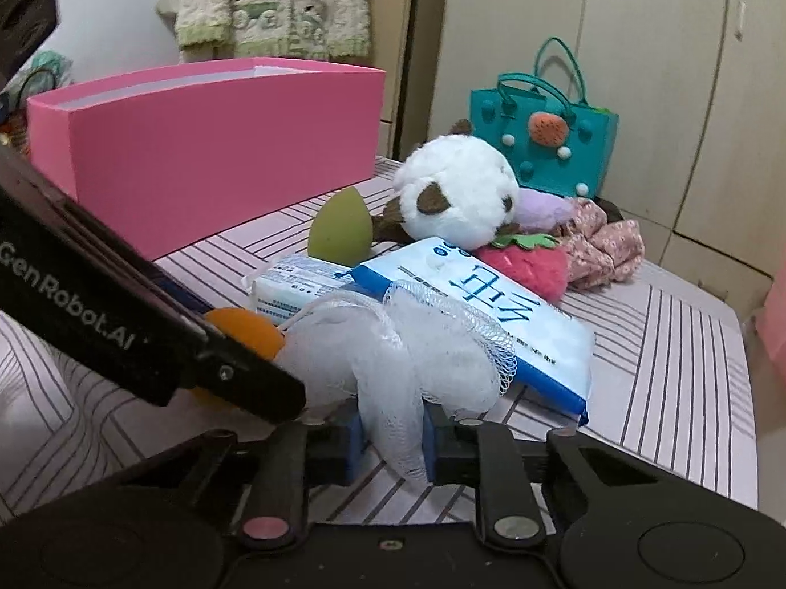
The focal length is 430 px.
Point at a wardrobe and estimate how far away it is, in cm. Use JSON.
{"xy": [702, 26], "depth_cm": 60.8}
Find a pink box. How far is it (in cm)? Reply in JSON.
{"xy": [175, 155], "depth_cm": 24.6}
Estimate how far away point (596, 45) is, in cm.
77.6
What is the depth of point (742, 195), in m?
0.747
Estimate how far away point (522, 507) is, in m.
0.062
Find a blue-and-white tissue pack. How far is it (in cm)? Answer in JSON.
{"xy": [553, 345], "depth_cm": 20.0}
